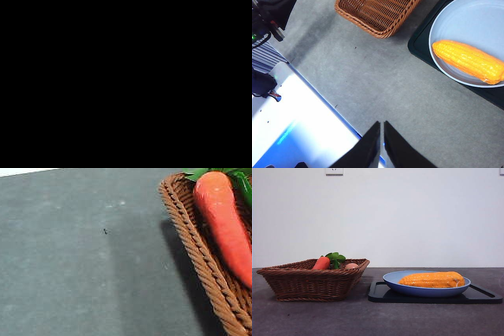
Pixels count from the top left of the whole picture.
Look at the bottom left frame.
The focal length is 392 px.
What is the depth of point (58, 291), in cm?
38.0
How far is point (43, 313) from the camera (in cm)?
35.3
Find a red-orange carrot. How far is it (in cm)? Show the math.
Position in the image: (228, 225)
Edges: (212, 236), (243, 226)
Size in the image = √((243 - 212)² + (236 - 226)²) = 33 px
Real size ≈ 2.9 cm
Distance from the camera = focal length × real size / size in the image = 392 × 2.9 / 33 = 34.4 cm
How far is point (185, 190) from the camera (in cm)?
42.9
